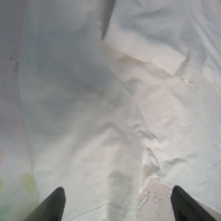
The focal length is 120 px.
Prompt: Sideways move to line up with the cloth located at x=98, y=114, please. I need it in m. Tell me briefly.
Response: Should be 0.024 m to the left.

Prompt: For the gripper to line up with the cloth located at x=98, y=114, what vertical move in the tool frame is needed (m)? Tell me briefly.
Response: Jog 0.020 m up.

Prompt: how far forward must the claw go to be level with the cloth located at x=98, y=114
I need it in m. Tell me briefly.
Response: About 0.091 m.

